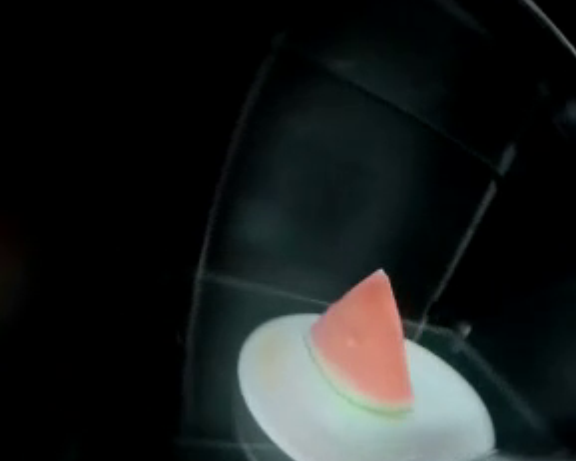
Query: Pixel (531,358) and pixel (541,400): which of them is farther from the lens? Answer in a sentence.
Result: Of pixel (531,358) and pixel (541,400), the one sitting further away is pixel (531,358).
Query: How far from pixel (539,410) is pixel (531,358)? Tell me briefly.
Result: The 3D distance between pixel (531,358) and pixel (539,410) comes to 59mm.
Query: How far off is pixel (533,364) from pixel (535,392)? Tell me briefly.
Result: Going straight from pixel (535,392) to pixel (533,364) covers 31mm.
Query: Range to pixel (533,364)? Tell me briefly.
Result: Judging by eye, pixel (533,364) is 219mm from the camera.
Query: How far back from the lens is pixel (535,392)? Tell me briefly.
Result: Pixel (535,392) is at a depth of 204mm.
